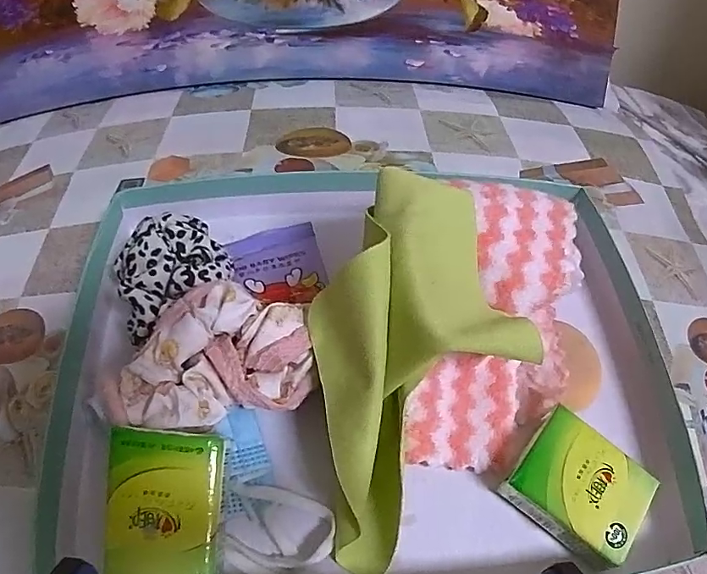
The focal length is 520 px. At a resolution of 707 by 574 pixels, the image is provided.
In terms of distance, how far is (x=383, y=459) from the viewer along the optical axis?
19.3cm

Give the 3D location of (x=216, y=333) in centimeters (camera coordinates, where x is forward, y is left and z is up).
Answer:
(21.0, 5.7, -1.9)

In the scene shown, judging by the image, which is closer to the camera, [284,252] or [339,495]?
[339,495]

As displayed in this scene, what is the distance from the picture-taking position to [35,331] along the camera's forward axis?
265 millimetres

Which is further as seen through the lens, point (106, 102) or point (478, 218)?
point (106, 102)

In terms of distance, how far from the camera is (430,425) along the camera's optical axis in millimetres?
216

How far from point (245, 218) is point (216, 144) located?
95mm

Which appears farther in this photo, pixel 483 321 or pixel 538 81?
pixel 538 81

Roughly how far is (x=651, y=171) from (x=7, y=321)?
49.5cm

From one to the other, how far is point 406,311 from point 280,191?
15.1cm

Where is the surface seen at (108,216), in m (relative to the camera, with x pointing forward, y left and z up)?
(0.280, 0.140, 0.047)

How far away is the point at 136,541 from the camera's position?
16.6cm

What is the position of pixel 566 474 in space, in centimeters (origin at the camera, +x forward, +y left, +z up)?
(19.6, -9.2, -7.4)

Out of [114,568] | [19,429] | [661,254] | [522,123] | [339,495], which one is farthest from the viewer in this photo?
[522,123]

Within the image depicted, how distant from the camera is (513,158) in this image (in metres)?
0.374

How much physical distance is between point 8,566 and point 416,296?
0.727ft

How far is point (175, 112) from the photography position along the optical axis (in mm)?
407

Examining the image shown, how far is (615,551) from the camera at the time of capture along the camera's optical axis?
0.576ft

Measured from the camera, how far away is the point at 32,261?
300 millimetres

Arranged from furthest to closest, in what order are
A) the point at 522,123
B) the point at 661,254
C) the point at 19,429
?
the point at 522,123 > the point at 661,254 > the point at 19,429

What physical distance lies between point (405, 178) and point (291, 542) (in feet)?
0.524

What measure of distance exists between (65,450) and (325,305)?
13.5 cm

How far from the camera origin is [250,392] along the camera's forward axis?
0.656ft
